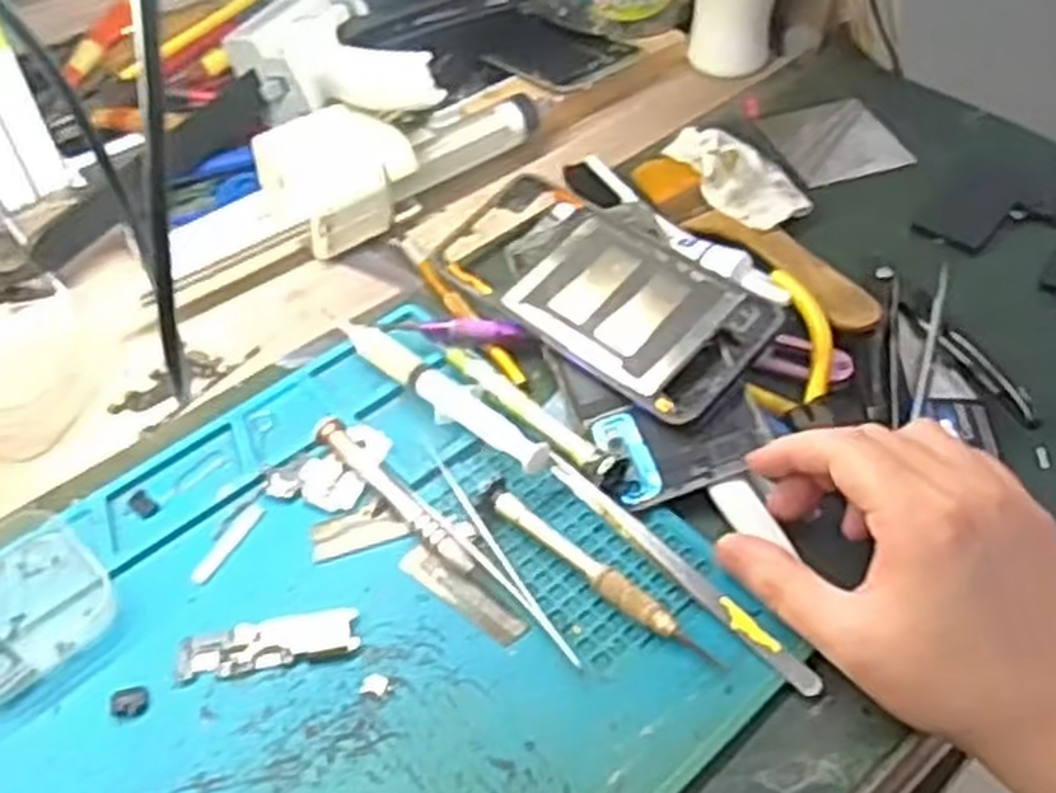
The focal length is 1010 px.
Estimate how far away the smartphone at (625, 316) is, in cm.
45.8
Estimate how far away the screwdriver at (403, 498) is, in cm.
41.2
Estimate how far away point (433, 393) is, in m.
0.440
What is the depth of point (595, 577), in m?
0.385
